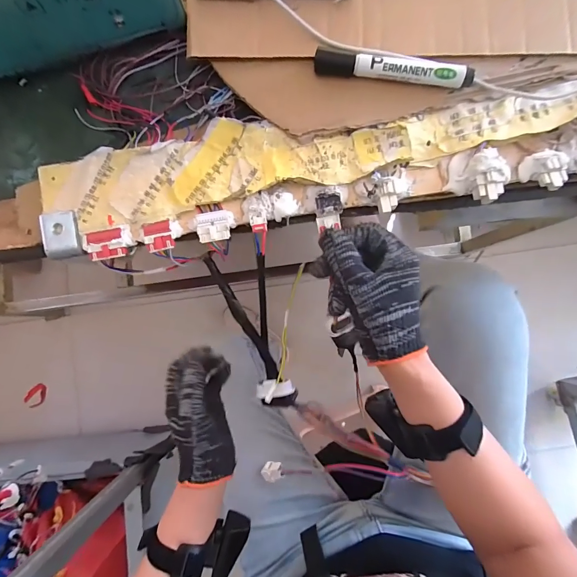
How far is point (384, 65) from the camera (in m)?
0.28
